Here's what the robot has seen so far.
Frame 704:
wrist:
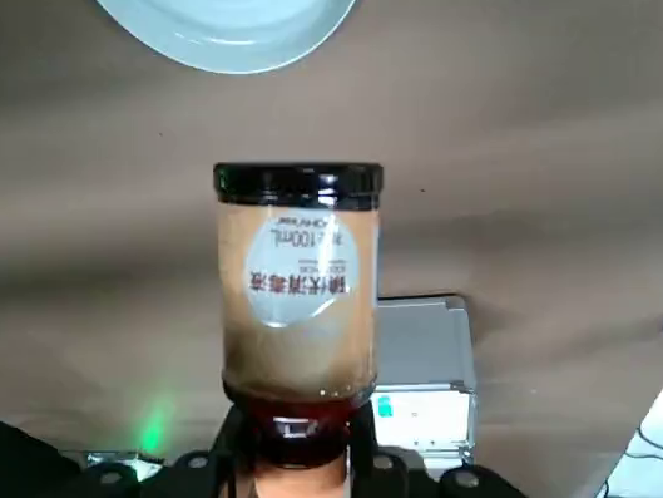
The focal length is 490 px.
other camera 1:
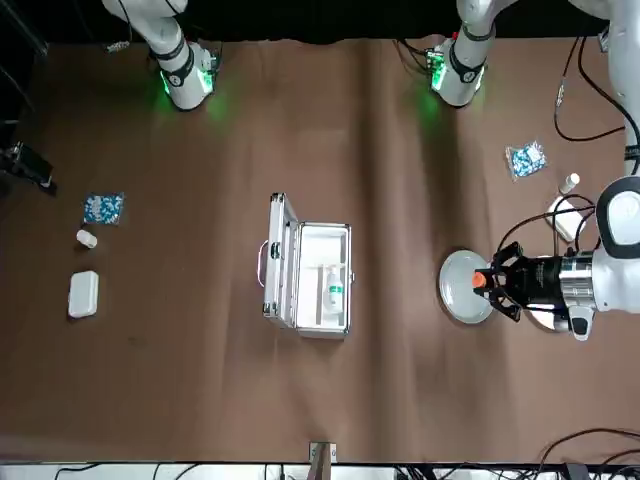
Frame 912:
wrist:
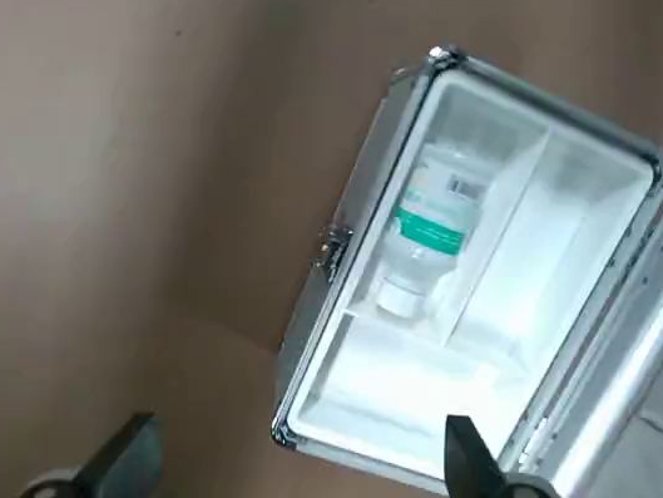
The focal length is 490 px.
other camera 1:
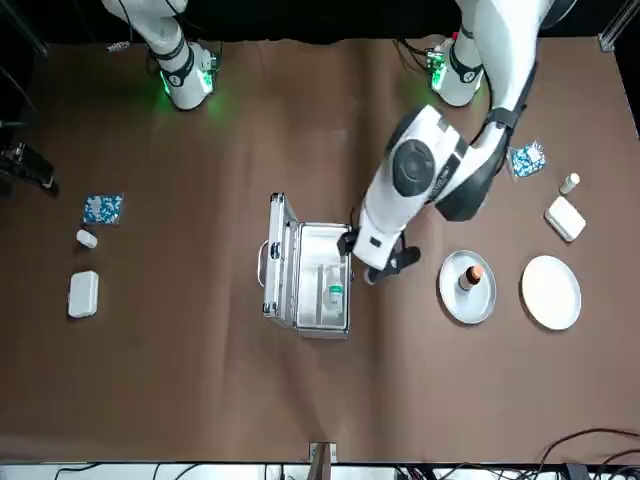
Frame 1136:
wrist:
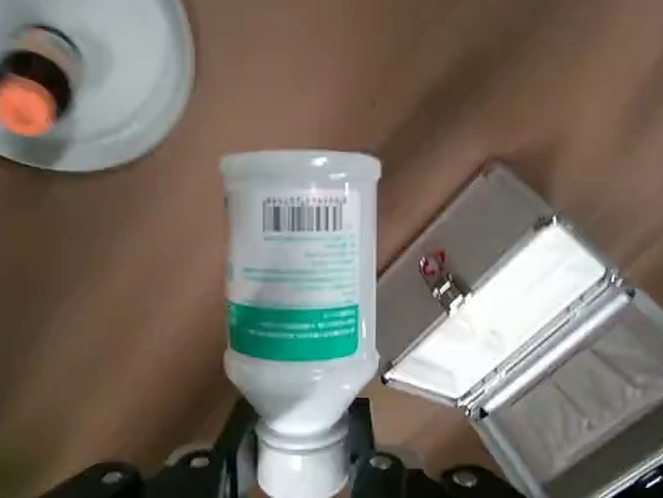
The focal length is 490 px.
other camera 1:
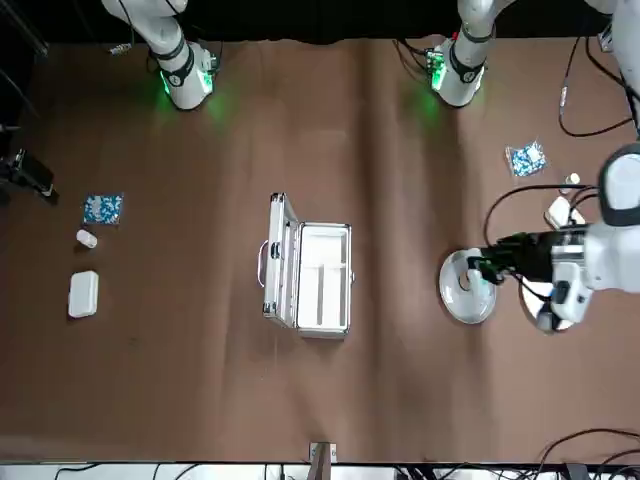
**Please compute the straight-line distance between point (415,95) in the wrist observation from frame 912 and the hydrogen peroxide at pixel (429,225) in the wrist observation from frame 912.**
2.7 in

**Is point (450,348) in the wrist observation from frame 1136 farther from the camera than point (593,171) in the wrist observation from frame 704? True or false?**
true

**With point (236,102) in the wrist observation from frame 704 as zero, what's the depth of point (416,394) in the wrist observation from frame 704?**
3.8 in

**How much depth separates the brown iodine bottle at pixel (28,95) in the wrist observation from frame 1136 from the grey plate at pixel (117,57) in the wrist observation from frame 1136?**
3.5 in

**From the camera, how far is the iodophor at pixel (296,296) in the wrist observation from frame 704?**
4.5 in

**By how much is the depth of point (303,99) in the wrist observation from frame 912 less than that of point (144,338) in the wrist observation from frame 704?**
11.8 in

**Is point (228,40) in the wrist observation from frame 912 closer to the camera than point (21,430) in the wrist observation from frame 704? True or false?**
true

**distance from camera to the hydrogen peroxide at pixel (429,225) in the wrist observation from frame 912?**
10.5 in

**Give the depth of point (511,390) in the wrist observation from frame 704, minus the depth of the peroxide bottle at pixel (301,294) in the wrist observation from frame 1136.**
23.0 in

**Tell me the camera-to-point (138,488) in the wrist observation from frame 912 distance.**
4.9 in

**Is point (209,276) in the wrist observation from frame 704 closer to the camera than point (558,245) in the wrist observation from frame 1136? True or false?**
false

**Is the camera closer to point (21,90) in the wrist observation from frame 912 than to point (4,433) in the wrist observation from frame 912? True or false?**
true

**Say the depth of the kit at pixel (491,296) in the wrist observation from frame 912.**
12.8 in

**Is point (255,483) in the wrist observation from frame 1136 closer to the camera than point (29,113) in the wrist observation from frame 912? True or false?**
true

